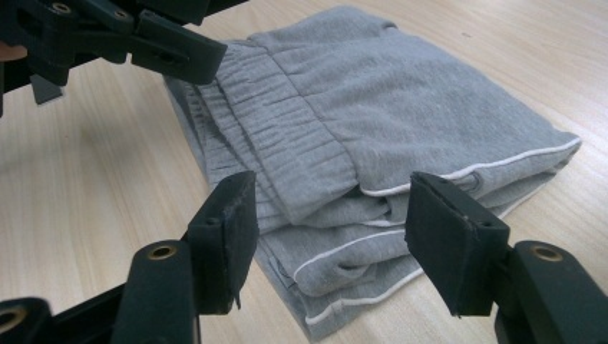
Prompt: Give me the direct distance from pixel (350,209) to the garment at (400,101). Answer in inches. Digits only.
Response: 3.0

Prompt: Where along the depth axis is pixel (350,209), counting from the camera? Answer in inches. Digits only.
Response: 6.5

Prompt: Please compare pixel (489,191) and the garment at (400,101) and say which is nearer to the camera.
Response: pixel (489,191)

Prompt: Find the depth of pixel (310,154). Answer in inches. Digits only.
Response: 6.7

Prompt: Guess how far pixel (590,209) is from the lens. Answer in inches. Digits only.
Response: 7.1

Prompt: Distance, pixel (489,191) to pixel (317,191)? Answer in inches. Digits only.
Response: 3.4

